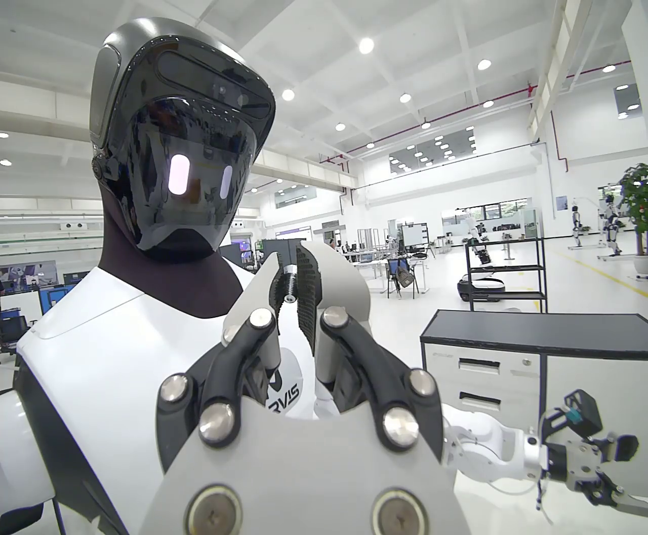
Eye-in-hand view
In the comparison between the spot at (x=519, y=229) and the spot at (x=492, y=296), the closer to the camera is the spot at (x=492, y=296).
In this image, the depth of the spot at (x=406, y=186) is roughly 6.62 meters.
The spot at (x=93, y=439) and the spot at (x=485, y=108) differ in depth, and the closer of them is the spot at (x=93, y=439).
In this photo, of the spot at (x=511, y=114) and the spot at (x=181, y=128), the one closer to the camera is the spot at (x=181, y=128).
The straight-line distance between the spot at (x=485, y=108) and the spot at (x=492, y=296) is 5.41 meters.
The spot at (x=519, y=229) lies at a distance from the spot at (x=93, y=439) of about 7.24 meters.
